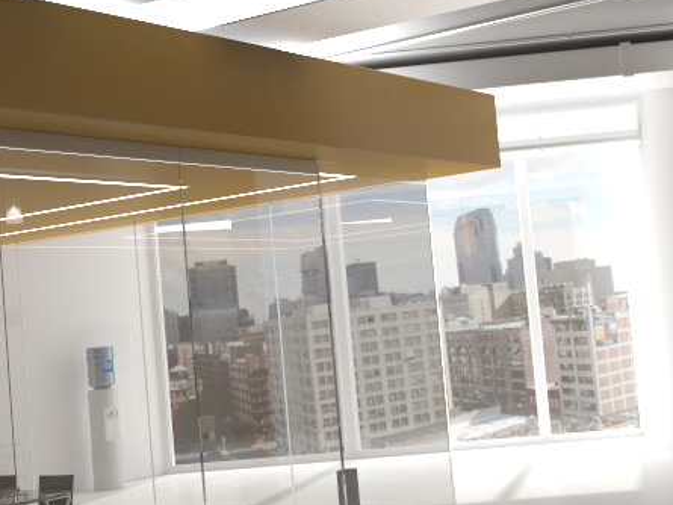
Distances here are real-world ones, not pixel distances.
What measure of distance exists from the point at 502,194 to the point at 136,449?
11712 mm

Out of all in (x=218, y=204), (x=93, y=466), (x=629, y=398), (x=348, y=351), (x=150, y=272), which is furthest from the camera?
(x=629, y=398)

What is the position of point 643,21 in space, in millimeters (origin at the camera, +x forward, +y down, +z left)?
(12493, -2159, -2875)

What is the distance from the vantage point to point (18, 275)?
839cm

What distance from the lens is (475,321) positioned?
19851 mm

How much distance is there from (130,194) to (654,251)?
9372 millimetres

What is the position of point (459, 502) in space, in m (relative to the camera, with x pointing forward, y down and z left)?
(13.88, 2.59, -1.27)

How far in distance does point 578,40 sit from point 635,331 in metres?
7.31

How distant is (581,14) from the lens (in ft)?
39.3

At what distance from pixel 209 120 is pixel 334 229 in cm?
226

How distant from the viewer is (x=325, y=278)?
11.1 metres

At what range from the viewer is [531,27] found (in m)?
12.4

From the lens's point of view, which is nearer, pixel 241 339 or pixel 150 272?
pixel 150 272

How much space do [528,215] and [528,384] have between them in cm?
250

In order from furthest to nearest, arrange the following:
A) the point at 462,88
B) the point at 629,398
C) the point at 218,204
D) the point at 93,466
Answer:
the point at 629,398 > the point at 462,88 > the point at 218,204 > the point at 93,466

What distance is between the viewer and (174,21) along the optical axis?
31.6 ft

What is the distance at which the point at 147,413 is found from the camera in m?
9.19

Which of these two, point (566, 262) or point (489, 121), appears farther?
point (566, 262)

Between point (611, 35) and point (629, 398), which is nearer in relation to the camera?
point (611, 35)

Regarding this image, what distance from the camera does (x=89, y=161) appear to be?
8994 millimetres

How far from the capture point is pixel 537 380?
19.7m

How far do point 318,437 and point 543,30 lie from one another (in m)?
4.49

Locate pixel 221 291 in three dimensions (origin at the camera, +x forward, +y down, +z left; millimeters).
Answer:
(9968, 286, 851)
